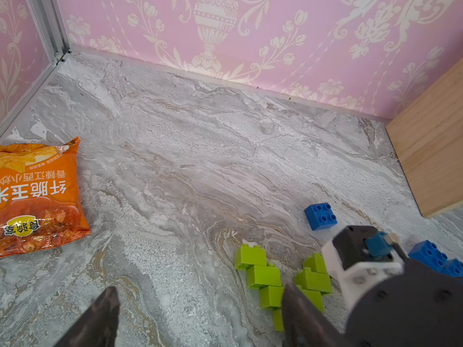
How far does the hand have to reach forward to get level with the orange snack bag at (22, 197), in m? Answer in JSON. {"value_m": 0.156}
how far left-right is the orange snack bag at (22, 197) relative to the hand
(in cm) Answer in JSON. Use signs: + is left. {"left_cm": 20.1}
